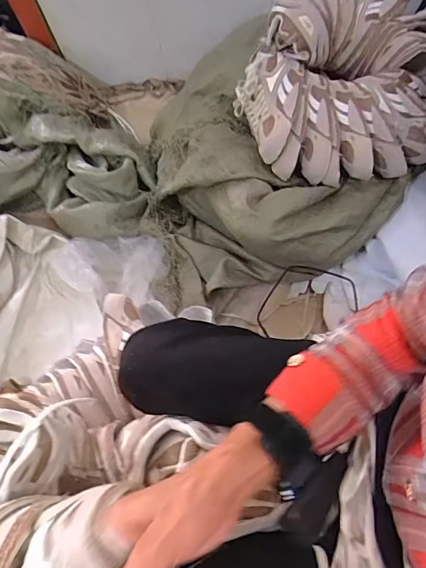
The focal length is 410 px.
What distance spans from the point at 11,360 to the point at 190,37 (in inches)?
42.47

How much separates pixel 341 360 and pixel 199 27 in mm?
1229

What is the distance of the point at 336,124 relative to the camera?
2.602 ft

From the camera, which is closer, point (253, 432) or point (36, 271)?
point (253, 432)

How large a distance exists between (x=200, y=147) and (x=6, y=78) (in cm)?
60.9

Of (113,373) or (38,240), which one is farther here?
(38,240)

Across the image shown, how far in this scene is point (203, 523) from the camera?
0.856ft

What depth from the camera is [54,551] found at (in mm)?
272

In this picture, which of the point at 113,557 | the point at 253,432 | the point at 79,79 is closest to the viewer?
the point at 113,557

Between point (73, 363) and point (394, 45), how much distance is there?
3.008ft

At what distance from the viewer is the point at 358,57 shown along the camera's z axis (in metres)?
0.88

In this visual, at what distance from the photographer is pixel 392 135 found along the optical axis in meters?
0.81

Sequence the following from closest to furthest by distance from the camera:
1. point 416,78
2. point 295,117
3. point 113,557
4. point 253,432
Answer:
point 113,557 < point 253,432 < point 295,117 < point 416,78

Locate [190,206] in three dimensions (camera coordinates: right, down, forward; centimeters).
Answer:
(-5.3, -18.8, 98.8)

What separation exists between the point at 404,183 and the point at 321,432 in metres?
0.73

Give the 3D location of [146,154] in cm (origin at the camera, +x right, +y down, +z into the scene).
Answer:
(-18.4, -36.1, 113.9)

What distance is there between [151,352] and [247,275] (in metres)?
0.48

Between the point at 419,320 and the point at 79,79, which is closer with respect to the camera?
the point at 419,320

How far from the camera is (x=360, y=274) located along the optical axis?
0.94 meters

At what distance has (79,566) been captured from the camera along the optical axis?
258 mm

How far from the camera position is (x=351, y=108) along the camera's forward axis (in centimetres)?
79.6

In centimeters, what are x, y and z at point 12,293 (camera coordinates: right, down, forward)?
(-48.9, 2.2, 103.4)

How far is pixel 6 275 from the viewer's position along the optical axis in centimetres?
103.0
